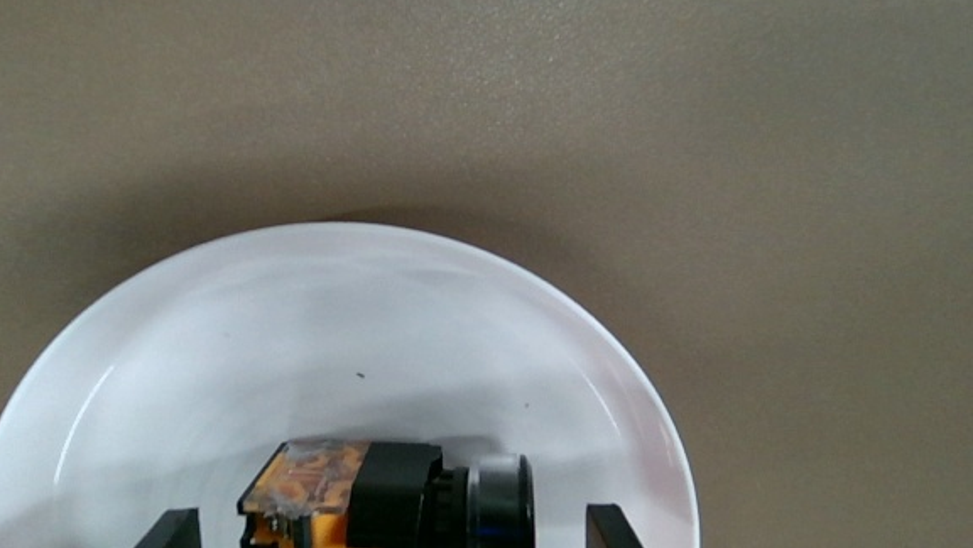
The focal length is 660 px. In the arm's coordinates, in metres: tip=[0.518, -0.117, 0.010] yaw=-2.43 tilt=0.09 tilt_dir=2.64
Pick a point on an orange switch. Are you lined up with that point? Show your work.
Orange switch: at (391, 526)
Where the gripper would land: (392, 518)
Gap right in the image ≈ 0.001 m
Gap up in the image ≈ 0.009 m
Image right, in the arm's axes = (cos(yaw), sin(yaw)) = (cos(-2.43), sin(-2.43)) = (-0.757, -0.653)
Image up, in the arm's axes = (-sin(yaw), cos(yaw)) = (0.653, -0.757)
Move = gap right × image right + gap up × image up = 0.001 × (-0.757, -0.653) + 0.009 × (0.653, -0.757) = (0.005, -0.007) m
Target = tip + move = (0.518, -0.117) + (0.005, -0.007) = (0.523, -0.124) m
Length of the move = √(0.005² + (-0.007)²) = 0.009 m
Lined up (within 0.02 m)? 0.009 < 0.02, so yes
